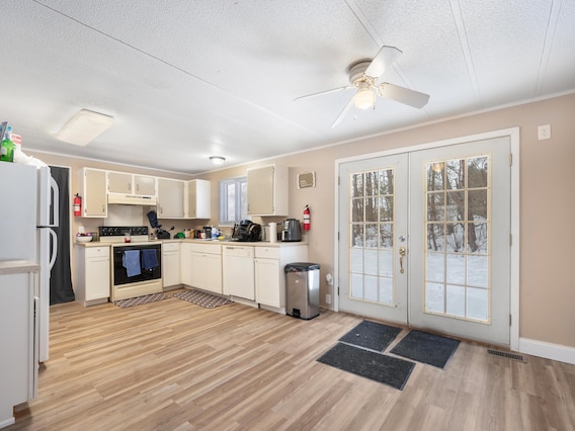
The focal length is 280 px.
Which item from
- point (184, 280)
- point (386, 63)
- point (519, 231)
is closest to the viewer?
point (386, 63)

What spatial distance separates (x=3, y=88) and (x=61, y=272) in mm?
3070

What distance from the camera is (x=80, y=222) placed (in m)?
4.64

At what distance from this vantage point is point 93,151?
14.3 feet

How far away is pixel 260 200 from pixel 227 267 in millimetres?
1176

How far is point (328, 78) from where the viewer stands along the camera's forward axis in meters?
2.19

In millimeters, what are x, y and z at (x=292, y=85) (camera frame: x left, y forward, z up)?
(-38, 2310, 1073)

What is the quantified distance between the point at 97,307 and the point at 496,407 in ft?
15.8

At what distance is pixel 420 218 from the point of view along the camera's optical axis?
3171 mm

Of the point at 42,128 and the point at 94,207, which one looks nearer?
the point at 42,128

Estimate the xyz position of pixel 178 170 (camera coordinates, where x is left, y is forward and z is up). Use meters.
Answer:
(2.29, 5.92, 0.95)

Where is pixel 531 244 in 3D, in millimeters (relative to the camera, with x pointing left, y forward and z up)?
(-2247, 2552, -265)

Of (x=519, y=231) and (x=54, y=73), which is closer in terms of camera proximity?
(x=54, y=73)

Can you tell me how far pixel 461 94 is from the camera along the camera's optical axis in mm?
2499

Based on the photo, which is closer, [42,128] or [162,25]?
[162,25]

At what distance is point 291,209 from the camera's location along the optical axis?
4.41 metres

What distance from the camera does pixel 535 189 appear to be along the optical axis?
2.54 metres

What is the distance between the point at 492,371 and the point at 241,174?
4.42 m

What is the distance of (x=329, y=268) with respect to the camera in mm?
3927

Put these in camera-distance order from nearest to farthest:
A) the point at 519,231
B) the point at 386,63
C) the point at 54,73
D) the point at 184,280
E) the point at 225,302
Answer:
the point at 386,63 → the point at 54,73 → the point at 519,231 → the point at 225,302 → the point at 184,280

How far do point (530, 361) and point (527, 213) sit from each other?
130 centimetres

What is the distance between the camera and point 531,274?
2.55 m

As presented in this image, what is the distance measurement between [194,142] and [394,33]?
292 cm
